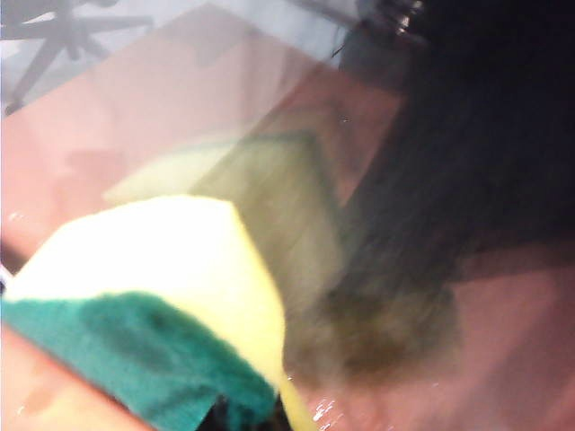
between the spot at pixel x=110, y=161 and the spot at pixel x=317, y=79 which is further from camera the spot at pixel x=317, y=79
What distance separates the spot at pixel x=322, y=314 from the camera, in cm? 39.8 cm
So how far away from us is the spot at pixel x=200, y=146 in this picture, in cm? 49.7 cm
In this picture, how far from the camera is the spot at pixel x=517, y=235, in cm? 49.1 cm
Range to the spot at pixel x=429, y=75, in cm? 62.9 cm
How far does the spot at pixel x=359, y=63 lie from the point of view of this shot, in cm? 64.5 cm
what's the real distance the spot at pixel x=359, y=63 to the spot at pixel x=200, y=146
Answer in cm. 30.5 cm
